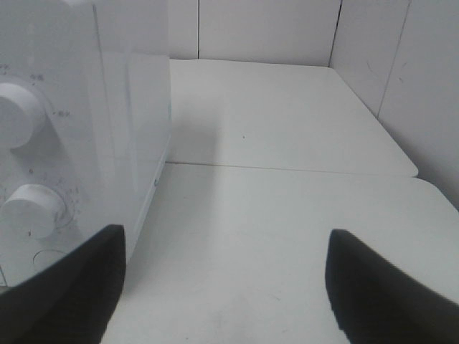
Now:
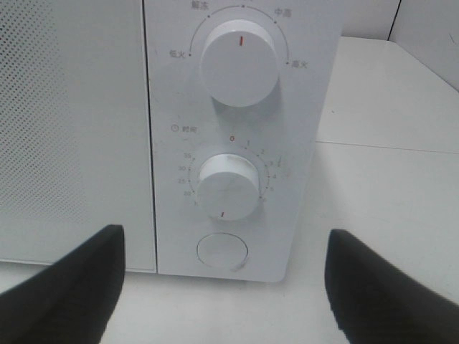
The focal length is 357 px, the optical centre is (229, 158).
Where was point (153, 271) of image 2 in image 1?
[3, 284]
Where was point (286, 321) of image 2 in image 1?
[114, 325]
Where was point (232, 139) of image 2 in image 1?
[31, 172]
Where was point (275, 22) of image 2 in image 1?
[33, 84]
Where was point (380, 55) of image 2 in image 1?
[314, 81]
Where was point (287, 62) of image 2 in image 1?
[53, 113]
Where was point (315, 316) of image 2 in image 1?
[142, 320]
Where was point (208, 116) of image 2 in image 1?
[6, 154]
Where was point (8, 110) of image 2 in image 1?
out of view
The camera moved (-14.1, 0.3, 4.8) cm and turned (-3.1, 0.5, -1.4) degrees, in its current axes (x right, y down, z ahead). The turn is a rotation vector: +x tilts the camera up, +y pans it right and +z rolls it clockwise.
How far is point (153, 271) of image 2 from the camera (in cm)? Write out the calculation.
In image 1: (3, 284)
Lens distortion: small
Without the rotation = (3, 284) rotated by (3.1, -0.5, 1.4) degrees = (0, 258)
Shift in x = 0 − 153 = -153 px
Pixels from centre = 0 − 229 = -229 px
Depth = (focal length × move right − pixels from centre × move ahead) / shift = (357 × (-14.1) − (-229) × 4.8) / (-153) = (-5033.7 − (-1099.2)) / (-153) = -3934.5 / (-153) = 25.7 cm
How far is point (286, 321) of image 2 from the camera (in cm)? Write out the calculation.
In image 1: (114, 325)
Lens distortion: small
Without the rotation = (114, 325) rotated by (3.1, -0.5, 1.4) degrees = (110, 300)
Shift in x = 110 − 286 = -176 px
Pixels from centre = 110 − 229 = -119 px
Depth = (focal length × move right − pixels from centre × move ahead) / shift = (357 × (-14.1) − (-119) × 4.8) / (-176) = (-5033.7 − (-571.2)) / (-176) = -4462.5 / (-176) = 25.4 cm
